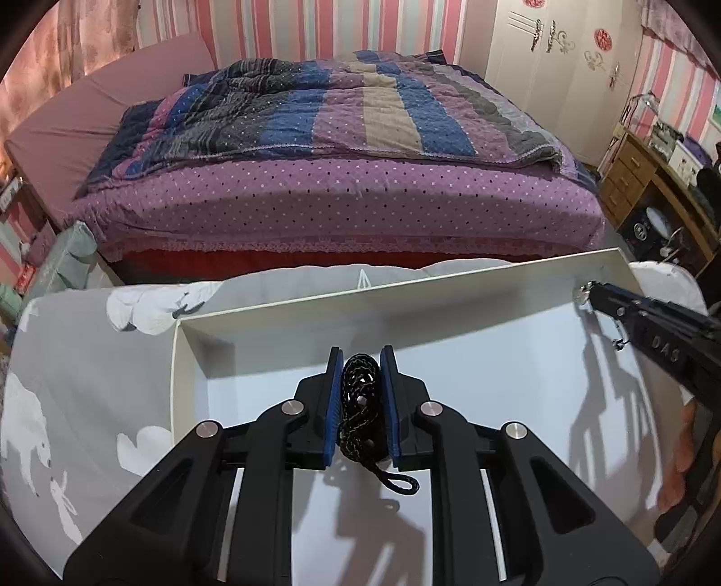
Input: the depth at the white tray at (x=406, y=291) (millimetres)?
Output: Somewhere near 134 millimetres.
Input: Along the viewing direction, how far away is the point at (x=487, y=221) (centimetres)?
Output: Approximately 78.5 centimetres.
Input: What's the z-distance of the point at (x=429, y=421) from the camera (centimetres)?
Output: Close to 6.9 centimetres.
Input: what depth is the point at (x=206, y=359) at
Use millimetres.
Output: Close to 131 millimetres.
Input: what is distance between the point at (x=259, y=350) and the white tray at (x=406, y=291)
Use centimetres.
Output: About 8.2 centimetres.
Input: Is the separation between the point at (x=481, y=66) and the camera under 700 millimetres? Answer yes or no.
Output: no
